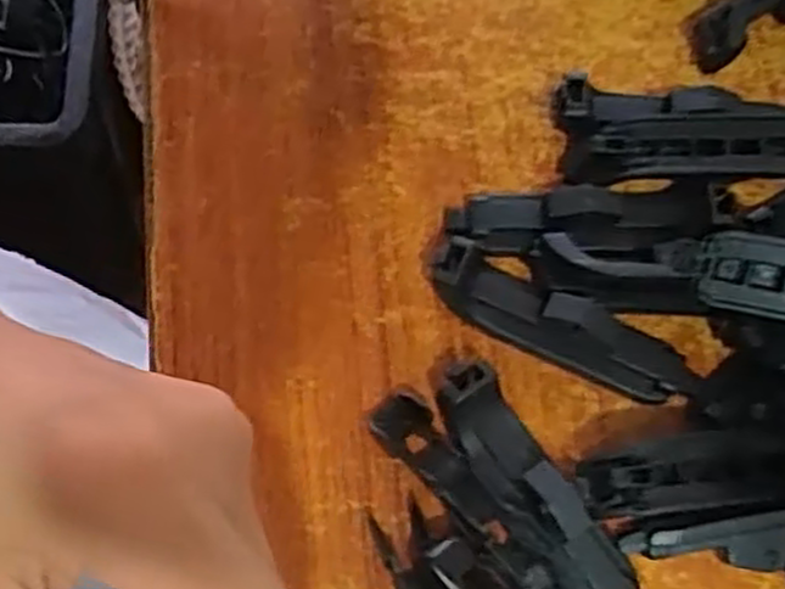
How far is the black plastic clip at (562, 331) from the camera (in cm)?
24.8
